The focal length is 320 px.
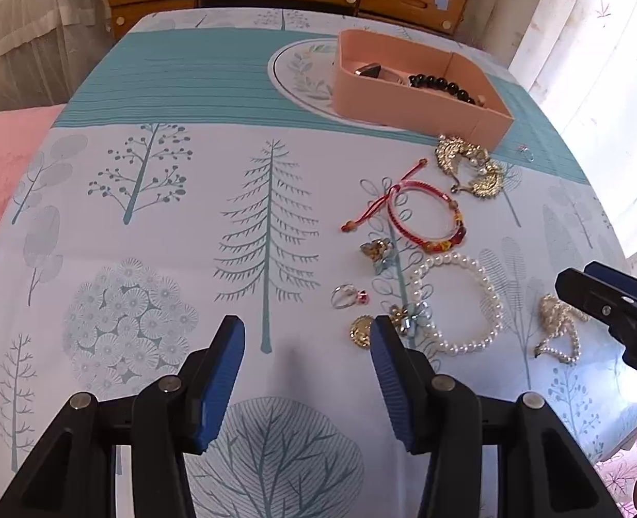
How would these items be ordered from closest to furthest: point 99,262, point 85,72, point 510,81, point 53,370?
point 53,370 → point 99,262 → point 510,81 → point 85,72

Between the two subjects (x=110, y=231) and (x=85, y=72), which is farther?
(x=85, y=72)

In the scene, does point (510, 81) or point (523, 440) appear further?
point (510, 81)

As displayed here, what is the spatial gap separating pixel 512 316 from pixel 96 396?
0.267 meters

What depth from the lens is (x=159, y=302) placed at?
0.163 m

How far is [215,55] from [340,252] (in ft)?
0.918

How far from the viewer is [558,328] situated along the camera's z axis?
191 millimetres

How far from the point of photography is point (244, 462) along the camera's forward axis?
0.433 ft

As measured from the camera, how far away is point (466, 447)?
52 mm

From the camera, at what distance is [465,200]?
0.237m

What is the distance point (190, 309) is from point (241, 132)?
14.8 cm

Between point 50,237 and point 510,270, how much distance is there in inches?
13.38

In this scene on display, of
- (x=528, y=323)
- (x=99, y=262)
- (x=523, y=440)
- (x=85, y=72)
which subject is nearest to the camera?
(x=523, y=440)

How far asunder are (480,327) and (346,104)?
0.679 ft

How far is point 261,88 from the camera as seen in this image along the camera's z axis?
0.881ft

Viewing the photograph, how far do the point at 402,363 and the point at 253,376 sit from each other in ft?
0.325

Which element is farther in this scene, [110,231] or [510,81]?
[510,81]

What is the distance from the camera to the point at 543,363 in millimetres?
179

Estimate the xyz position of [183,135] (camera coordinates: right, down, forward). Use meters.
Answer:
(-0.109, -0.098, 0.226)

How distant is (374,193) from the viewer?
8.80 inches

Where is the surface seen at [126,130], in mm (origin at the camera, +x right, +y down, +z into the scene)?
(-165, -107, 220)

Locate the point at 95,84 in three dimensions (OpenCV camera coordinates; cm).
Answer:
(-24.8, -18.9, 24.8)

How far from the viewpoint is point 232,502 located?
12.0 cm
